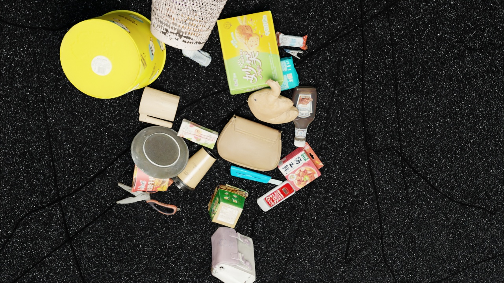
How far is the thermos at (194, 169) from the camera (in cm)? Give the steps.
Opposite edges: (210, 151), (179, 188)
Physical span across the line of sight ≈ 15.7 cm
Span in the image = √((210 - 179)² + (188 - 151)²) = 48 px
Focal length ≈ 360 px
Depth = focal length · physical span / span in the image = 360 · 15.7 / 48 = 117.8 cm
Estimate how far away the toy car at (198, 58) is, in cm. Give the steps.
Opposite edges: (182, 49), (209, 64)
Physical span across the line of sight ≈ 9.1 cm
Span in the image = √((209 - 182)² + (64 - 49)²) = 31 px
Depth = focal length · physical span / span in the image = 360 · 9.1 / 31 = 105.7 cm
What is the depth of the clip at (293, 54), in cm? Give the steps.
Opposite edges: (284, 50), (303, 52)
Physical span across the line of sight ≈ 5.8 cm
Span in the image = √((303 - 284)² + (52 - 50)²) = 19 px
Depth = focal length · physical span / span in the image = 360 · 5.8 / 19 = 109.9 cm
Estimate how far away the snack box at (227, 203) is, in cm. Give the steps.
Opposite edges: (233, 186), (219, 224)
Physical span across the line of sight ≈ 13.5 cm
Span in the image = √((233 - 219)² + (224 - 186)²) = 40 px
Depth = focal length · physical span / span in the image = 360 · 13.5 / 40 = 121.5 cm
